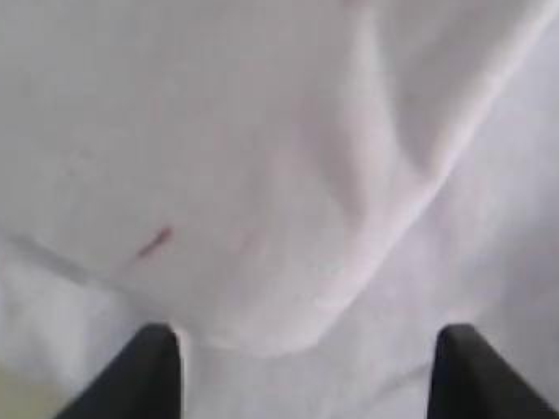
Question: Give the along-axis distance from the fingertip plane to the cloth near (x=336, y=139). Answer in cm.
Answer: 7.0

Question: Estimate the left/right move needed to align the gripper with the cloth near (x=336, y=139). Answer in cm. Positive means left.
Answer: -0.6

